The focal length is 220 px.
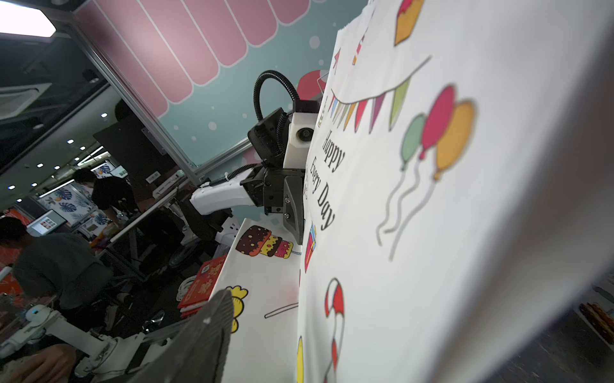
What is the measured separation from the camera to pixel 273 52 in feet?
2.102

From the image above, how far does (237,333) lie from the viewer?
0.151 m

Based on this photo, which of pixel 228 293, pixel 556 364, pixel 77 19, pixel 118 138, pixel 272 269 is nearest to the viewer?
pixel 228 293

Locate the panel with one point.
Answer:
(432, 232)

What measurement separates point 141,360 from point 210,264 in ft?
1.229

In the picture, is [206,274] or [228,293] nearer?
[228,293]

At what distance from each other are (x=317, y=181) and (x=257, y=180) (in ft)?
0.740

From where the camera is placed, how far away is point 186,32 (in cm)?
61.6

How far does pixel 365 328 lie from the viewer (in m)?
0.072

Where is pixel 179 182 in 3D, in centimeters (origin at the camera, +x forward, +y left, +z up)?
(90.3, 51.6, 1.0)

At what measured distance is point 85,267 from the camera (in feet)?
6.607

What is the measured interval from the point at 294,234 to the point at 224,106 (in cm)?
59.9

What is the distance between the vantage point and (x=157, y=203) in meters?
0.853

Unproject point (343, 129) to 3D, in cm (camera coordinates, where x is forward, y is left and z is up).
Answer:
(13.9, -2.7, 3.4)

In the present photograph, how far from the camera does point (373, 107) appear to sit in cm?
8.7

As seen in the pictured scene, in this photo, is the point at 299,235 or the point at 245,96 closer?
the point at 299,235

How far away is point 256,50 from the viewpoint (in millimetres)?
638
